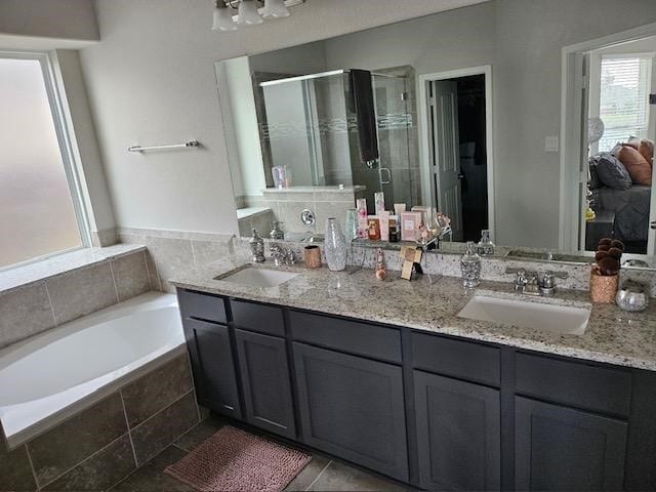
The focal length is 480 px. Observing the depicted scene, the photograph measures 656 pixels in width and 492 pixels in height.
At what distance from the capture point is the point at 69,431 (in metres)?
2.12

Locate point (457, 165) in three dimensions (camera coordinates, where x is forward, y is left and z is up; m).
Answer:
(2.12, -0.58, 0.36)

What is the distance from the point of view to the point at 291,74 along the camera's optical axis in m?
2.49

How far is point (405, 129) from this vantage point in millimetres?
2215

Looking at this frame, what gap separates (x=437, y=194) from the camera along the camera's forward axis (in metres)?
2.21

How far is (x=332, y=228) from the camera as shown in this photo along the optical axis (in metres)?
2.39

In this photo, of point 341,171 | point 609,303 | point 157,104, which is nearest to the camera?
point 609,303

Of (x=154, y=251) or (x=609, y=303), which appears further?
(x=154, y=251)

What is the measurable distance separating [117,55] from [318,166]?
65.4 inches

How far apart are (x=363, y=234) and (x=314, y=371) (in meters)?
0.76

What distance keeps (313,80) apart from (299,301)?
3.79 feet

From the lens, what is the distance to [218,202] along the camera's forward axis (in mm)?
2971

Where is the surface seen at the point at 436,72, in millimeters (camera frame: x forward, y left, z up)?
(2074, -471, 757)

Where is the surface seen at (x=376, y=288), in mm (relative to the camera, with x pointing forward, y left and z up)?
(2127, -217, -190)

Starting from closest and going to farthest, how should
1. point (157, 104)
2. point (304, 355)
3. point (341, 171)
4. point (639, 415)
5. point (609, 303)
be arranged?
point (639, 415) → point (609, 303) → point (304, 355) → point (341, 171) → point (157, 104)

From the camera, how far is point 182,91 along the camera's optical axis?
9.50ft

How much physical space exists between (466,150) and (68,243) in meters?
2.93

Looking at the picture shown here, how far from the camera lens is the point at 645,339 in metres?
1.46

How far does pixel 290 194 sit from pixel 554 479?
72.0 inches

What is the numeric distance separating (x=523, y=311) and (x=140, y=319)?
2.42 meters

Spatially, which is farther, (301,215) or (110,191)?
(110,191)

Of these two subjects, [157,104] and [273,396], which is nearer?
[273,396]

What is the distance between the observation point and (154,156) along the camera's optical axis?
126 inches
